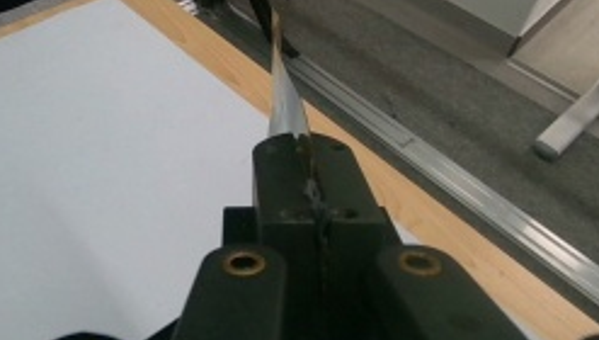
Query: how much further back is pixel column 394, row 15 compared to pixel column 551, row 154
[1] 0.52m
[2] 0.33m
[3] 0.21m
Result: [2]
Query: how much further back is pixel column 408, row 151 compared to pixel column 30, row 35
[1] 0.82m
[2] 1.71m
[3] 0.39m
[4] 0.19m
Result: [1]
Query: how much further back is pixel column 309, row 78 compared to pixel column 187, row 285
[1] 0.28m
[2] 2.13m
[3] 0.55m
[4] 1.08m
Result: [4]
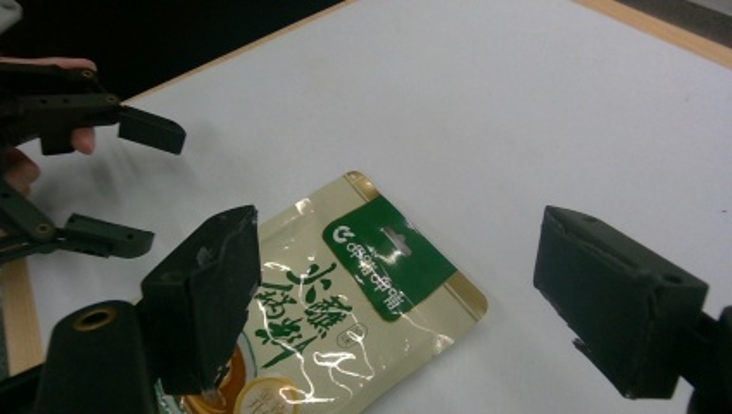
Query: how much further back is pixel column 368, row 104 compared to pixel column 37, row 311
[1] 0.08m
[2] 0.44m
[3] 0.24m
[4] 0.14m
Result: [1]
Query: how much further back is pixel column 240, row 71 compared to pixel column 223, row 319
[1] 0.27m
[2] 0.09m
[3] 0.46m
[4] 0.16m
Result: [1]
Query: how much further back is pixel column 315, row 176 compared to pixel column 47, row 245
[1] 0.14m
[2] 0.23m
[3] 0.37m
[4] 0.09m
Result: [4]
